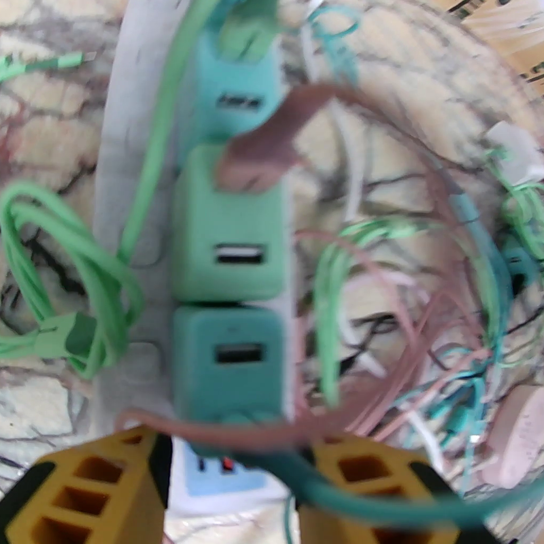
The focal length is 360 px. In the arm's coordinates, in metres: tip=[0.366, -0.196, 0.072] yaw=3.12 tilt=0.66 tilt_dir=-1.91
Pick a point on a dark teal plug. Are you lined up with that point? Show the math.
Dark teal plug: pixel (230, 361)
Going straight down, the gripper lands at: (183, 385)
Offset right in the image: about 0.002 m
Offset up in the image: about 0.020 m
Image right, in the arm's axes = (cos(yaw), sin(yaw)) = (cos(3.12), sin(3.12)) = (-1.000, 0.022)
Image up, in the arm's axes = (-sin(yaw), cos(yaw)) = (-0.022, -1.000)
Move = offset right * image right + offset up * image up = 0.002 * (-1.000, 0.022) + 0.020 * (-0.022, -1.000) = (-0.002, -0.020) m
Goal = tip + move = (0.366, -0.196) + (-0.002, -0.020) = (0.364, -0.216) m
Distance to move = sqrt((-0.002)^2 + (-0.020)^2) = 0.02010 m
Lined up (within 0.02 m)? 0.02010 >= 0.02, so no
